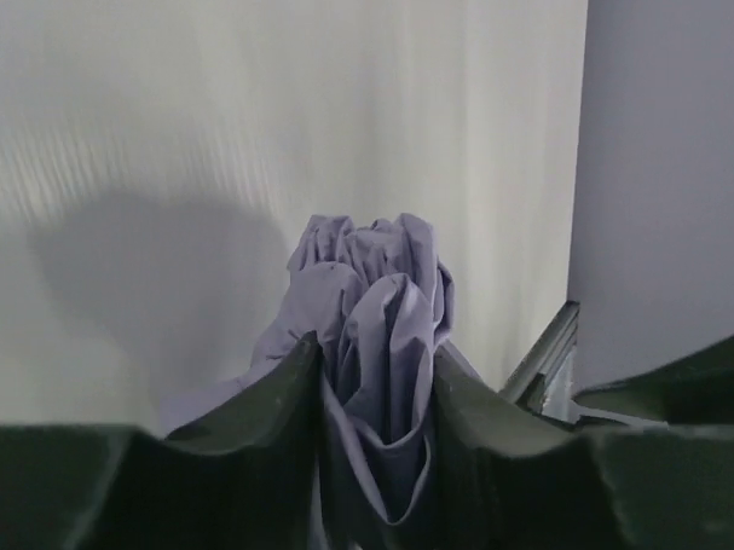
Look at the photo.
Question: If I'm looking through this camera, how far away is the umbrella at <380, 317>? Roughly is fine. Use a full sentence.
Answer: Measured from the camera, the umbrella at <380, 317> is 0.12 m away.

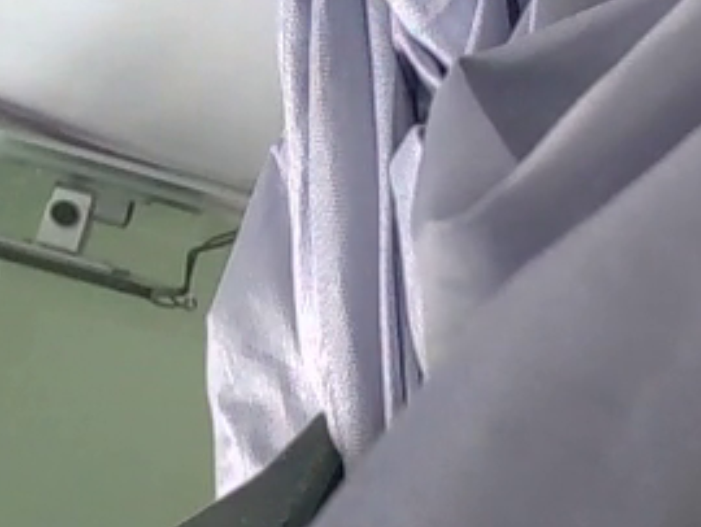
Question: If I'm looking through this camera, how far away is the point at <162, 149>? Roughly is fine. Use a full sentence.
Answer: Measured from the camera, the point at <162, 149> is 0.96 m away.

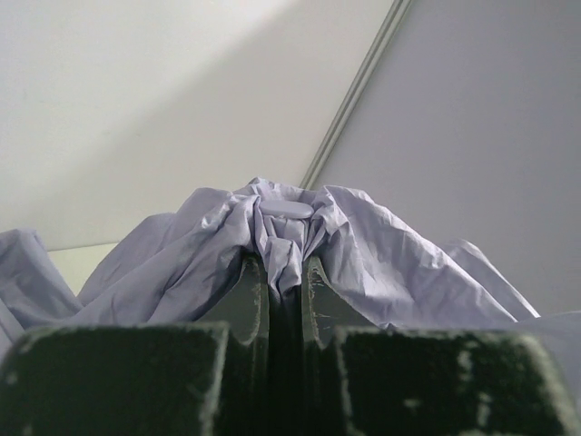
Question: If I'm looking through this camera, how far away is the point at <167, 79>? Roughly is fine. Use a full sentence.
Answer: Measured from the camera, the point at <167, 79> is 0.56 m away.

